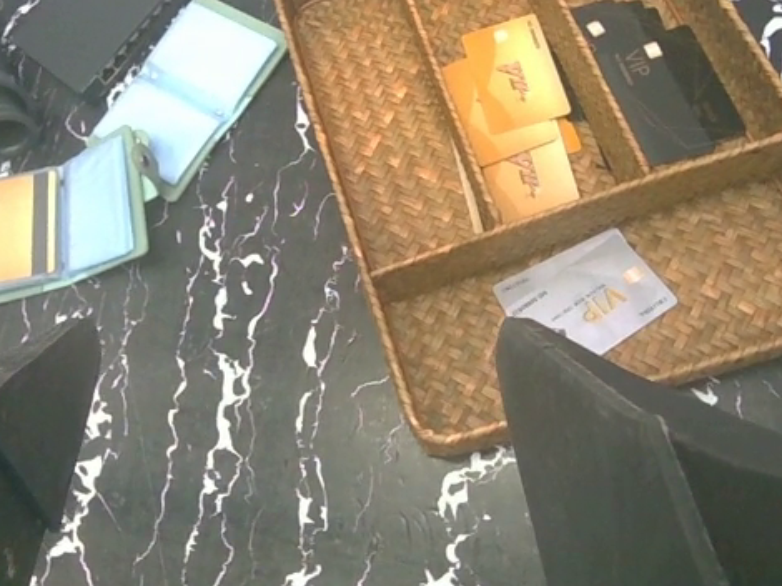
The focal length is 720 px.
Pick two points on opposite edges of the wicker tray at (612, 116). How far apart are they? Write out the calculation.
True size ≈ 26.5 cm
Endpoints: (342, 204), (769, 66)
Size in pixels = sqrt((769 - 342)^2 + (204 - 66)^2) = 449 px
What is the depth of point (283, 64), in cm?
55.9
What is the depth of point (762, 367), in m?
0.402
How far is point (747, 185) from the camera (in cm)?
43.2
